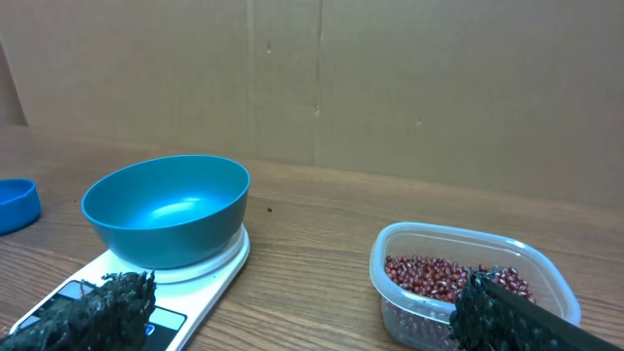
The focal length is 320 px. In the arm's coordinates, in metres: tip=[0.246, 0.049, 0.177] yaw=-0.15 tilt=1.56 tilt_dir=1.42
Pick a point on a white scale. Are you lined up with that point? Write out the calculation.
White scale: pixel (191, 287)
Spot straight below the gripper: below the picture
Error right in the picture ≈ -0.112 m
Error up in the picture ≈ 0.163 m
Picture right, in the arm's axes = (cos(yaw), sin(yaw)) = (cos(-0.15), sin(-0.15)) = (0.989, -0.149)
Picture up, in the arm's axes = (-sin(yaw), cos(yaw)) = (0.149, 0.989)
Move = error right × picture right + error up × picture up = -0.112 × (0.989, -0.149) + 0.163 × (0.149, 0.989) = (-0.086, 0.178) m
Goal = tip + move = (0.246, 0.049) + (-0.086, 0.178) = (0.160, 0.227) m
Length of the move = √((-0.086)² + 0.178²) = 0.198 m
Lined up (within 0.02 m)? 0.198 ≥ 0.02, so no
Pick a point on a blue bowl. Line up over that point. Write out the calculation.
Blue bowl: pixel (163, 208)
Spot straight below the gripper: below the picture
Error right in the picture ≈ -0.180 m
Error up in the picture ≈ 0.270 m
Picture right, in the arm's axes = (cos(yaw), sin(yaw)) = (cos(-0.15), sin(-0.15)) = (0.989, -0.149)
Picture up, in the arm's axes = (-sin(yaw), cos(yaw)) = (0.149, 0.989)
Move = error right × picture right + error up × picture up = -0.180 × (0.989, -0.149) + 0.270 × (0.149, 0.989) = (-0.138, 0.294) m
Goal = tip + move = (0.246, 0.049) + (-0.138, 0.294) = (0.108, 0.343) m
Length of the move = √((-0.138)² + 0.294²) = 0.325 m
Lined up to begin with (within 0.02 m)? 0.325 ≥ 0.02, so no
